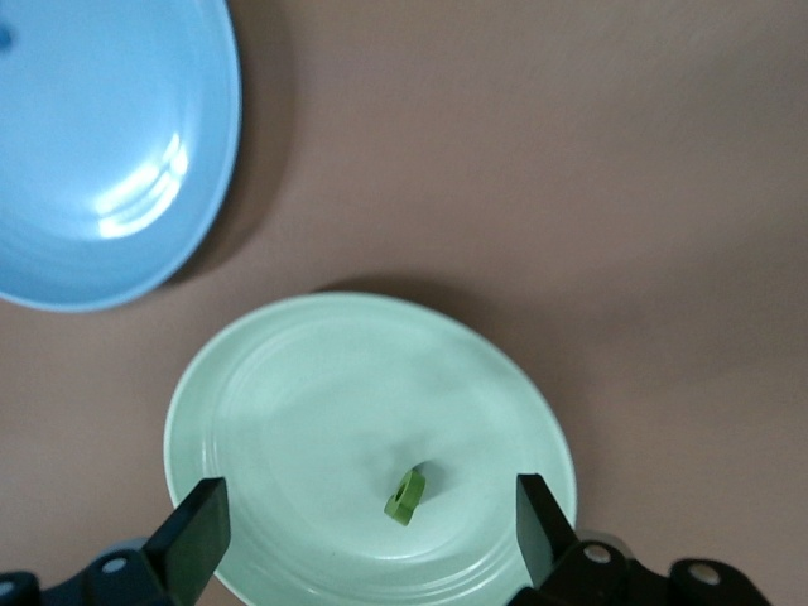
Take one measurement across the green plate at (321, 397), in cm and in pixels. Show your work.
Actual size ≈ 19.0 cm
Edge pixels: (164, 449), (567, 449)
Size in pixels = 567 − 164 = 403 px
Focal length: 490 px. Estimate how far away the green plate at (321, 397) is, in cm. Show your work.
Depth = focal length × actual size / size in pixels = 490 × 19.0 / 403 = 23.1 cm
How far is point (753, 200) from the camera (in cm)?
19.3
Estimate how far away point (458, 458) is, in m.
0.240
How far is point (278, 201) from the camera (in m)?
0.224
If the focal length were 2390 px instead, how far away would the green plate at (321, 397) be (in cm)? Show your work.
Depth = focal length × actual size / size in pixels = 2390 × 19.0 / 403 = 112.7 cm
